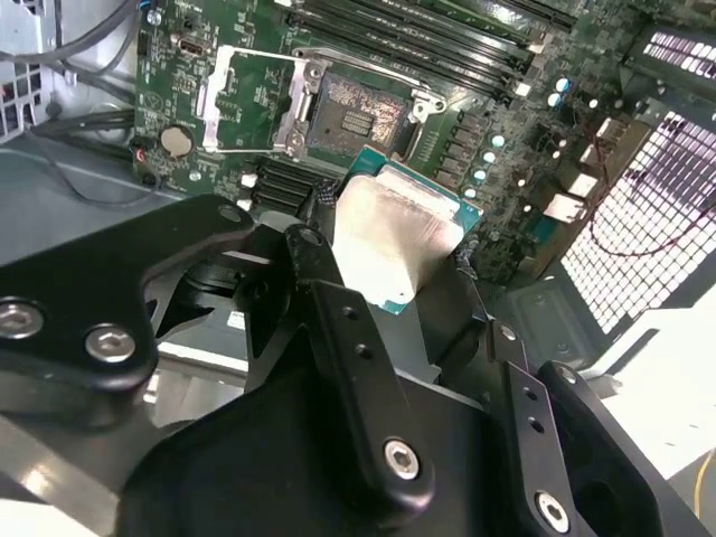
what is distance of the cpu cover at pixel (x=241, y=101) to the camera
Use centimetres. No need to be exact. Return JSON. -> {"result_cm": 29}
Estimate depth: the spot at pixel (x=619, y=69). Use centimetres. No need to be exact. Return JSON. -> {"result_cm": 27}
the camera and the spot at pixel (x=158, y=163) more than 20 cm apart? Return JSON. -> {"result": true}
Tell me how far into the scene the spot at pixel (x=364, y=90) sits, measured from the camera. Use centimetres. No need to be exact. Return JSON. -> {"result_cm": 28}
What's the depth to the spot at pixel (x=242, y=65)? Use centimetres. No need to be exact. Return JSON. -> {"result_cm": 28}
Give me the depth of the spot at pixel (x=312, y=178). Use centimetres. No need to be exact. Return JSON. -> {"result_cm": 32}
